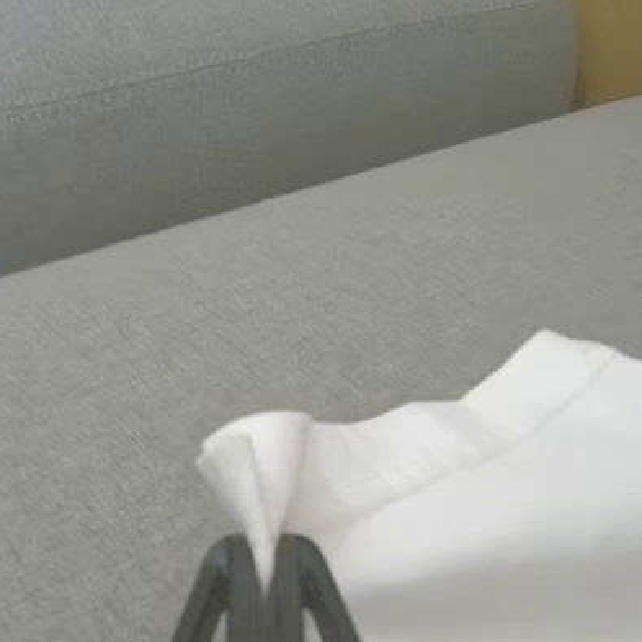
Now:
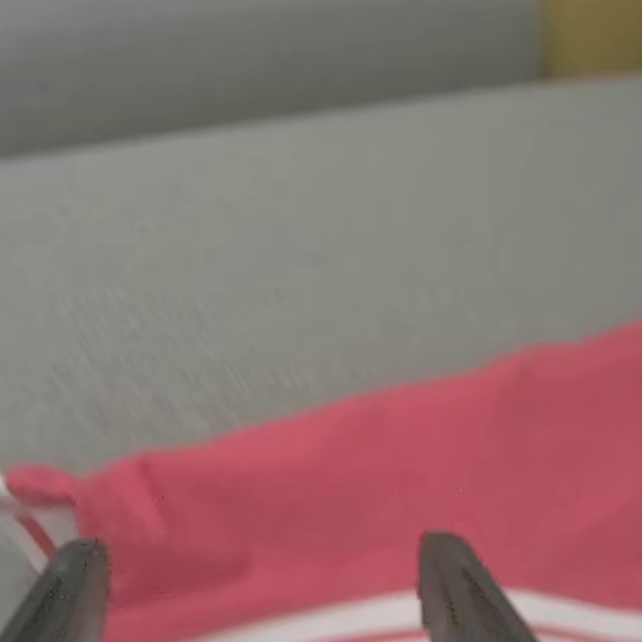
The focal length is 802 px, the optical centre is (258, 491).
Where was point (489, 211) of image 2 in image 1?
[594, 293]
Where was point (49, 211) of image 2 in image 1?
[69, 356]
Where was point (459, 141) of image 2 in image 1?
[538, 200]
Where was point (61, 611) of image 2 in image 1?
on the gripper
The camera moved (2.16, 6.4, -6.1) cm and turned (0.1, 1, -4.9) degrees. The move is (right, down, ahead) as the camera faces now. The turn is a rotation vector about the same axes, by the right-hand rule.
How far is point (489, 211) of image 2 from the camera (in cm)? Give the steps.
Same point in image 1: (594, 293)
Lens distortion: small
With the camera's turn undone = (594, 293) rotated by (-0.1, -1, 4.9) degrees = (593, 325)
Disparity in y = 325 - 211 = 114 px
Pixels from centre = 325 - 491 = -166 px
Depth = (focal length * move down - pixels from centre * move ahead) / disparity = (802 * 6.4 - (-166) * (-6.1)) / 114 = (5132.8 - 1012.6) / 114 = 4120.2 / 114 = 36.1 cm
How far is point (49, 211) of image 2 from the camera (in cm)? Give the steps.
Same point in image 1: (69, 356)
Lens distortion: small
With the camera's turn undone = (69, 356) rotated by (-0.1, -1, 4.9) degrees = (66, 341)
Disparity in y = 341 - 211 = 130 px
Pixels from centre = 341 - 491 = -150 px
Depth = (focal length * move down - pixels from centre * move ahead) / disparity = (802 * 6.4 - (-150) * (-6.1)) / 130 = (5132.8 - 915) / 130 = 4217.8 / 130 = 32.4 cm
